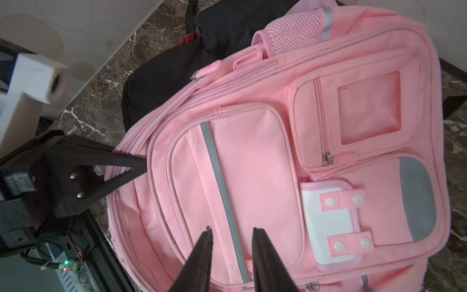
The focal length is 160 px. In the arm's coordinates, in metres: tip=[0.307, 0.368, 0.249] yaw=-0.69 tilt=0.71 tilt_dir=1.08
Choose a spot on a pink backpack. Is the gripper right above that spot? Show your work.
Pink backpack: pixel (295, 144)
Spot straight below the gripper: (248, 210)
Error right in the picture ≈ 0.060 m
Error up in the picture ≈ 0.074 m
Picture right, in the arm's axes = (cos(yaw), sin(yaw)) = (cos(-0.69), sin(-0.69)) = (0.771, -0.637)
Picture up, in the arm's axes = (-sin(yaw), cos(yaw)) = (0.637, 0.771)
Move = error right × picture right + error up × picture up = 0.060 × (0.771, -0.637) + 0.074 × (0.637, 0.771) = (0.093, 0.019) m
Target = tip + move = (0.307, 0.368) + (0.093, 0.019) = (0.400, 0.387) m
Distance to move = √(0.093² + 0.019²) = 0.095 m
Lined up (within 0.02 m)? 0.095 ≥ 0.02, so no
